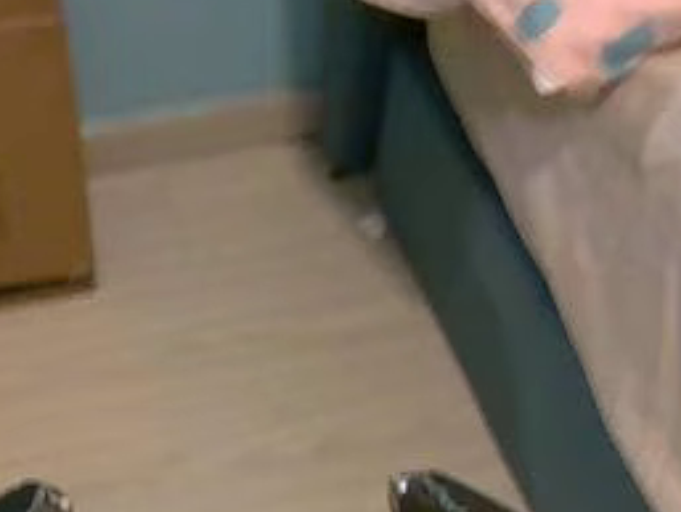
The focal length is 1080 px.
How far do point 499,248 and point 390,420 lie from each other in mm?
207

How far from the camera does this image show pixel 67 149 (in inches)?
39.82

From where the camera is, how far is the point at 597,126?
813 millimetres

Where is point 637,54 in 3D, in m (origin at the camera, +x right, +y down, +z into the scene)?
(0.187, -0.126, 0.763)

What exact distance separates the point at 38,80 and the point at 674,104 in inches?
20.26

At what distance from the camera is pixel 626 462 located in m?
0.818

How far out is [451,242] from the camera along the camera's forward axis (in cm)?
107.9

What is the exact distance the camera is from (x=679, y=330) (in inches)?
29.55

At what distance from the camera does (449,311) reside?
3.656 ft

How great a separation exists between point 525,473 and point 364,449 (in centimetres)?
14.7

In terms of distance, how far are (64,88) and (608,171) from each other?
0.462 m

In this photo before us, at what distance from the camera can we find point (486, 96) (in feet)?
3.112

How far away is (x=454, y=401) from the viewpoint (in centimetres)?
108.5

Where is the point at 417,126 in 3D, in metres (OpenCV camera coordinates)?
(0.071, -0.123, 1.111)

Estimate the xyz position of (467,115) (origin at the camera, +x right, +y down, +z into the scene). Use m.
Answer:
(0.105, -0.117, 0.987)

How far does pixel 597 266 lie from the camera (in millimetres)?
832
